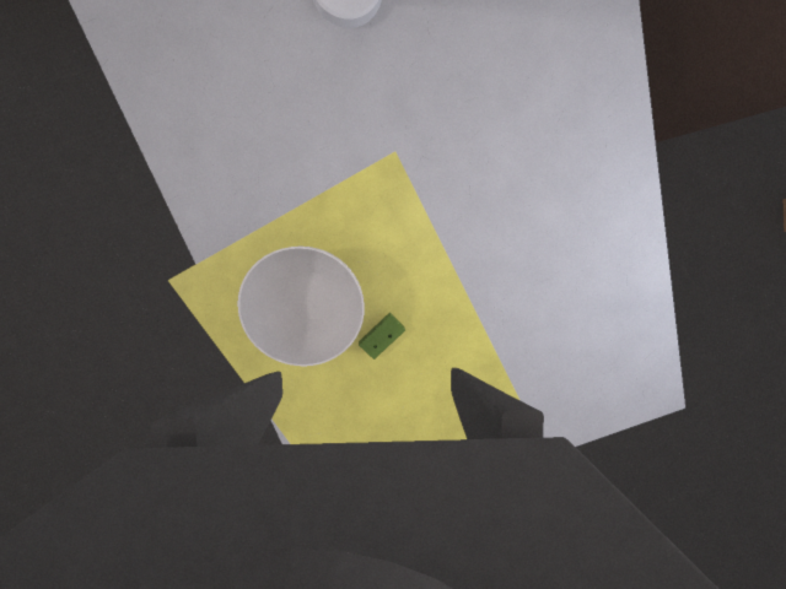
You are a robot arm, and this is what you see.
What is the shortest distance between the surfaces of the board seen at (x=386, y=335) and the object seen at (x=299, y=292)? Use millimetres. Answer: 36 mm
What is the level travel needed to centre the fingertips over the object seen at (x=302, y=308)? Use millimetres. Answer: 84 mm
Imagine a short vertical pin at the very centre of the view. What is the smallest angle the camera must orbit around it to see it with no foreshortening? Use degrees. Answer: 77 degrees
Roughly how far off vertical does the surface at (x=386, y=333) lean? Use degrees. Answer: 87 degrees
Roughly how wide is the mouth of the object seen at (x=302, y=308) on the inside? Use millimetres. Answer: 148 mm
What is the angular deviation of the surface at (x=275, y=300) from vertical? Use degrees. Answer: 49 degrees
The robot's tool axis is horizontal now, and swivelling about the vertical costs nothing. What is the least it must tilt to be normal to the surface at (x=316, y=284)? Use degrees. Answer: 90 degrees
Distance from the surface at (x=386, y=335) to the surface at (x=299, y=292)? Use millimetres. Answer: 142 mm
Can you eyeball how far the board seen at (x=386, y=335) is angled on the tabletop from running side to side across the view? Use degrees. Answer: 43 degrees
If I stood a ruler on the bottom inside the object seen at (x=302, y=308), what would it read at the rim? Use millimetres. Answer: 71 mm
